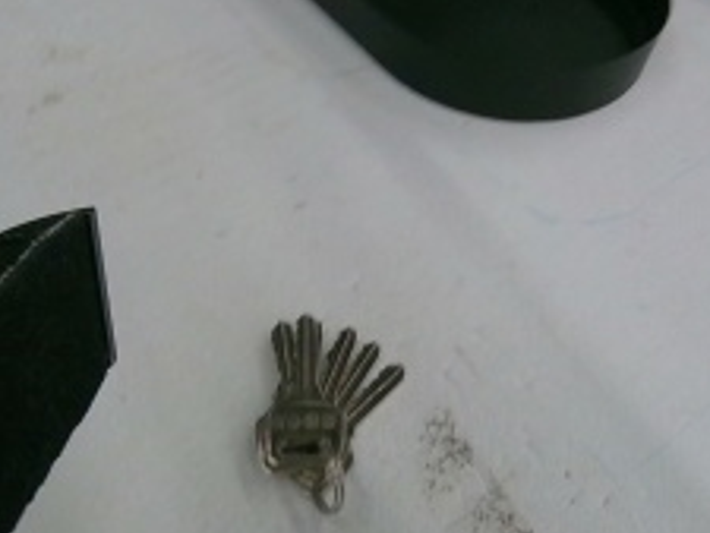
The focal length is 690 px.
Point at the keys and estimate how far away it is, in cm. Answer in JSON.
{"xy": [320, 402], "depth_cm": 21.6}
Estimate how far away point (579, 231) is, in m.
0.277
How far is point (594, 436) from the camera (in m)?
0.225
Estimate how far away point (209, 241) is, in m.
0.265
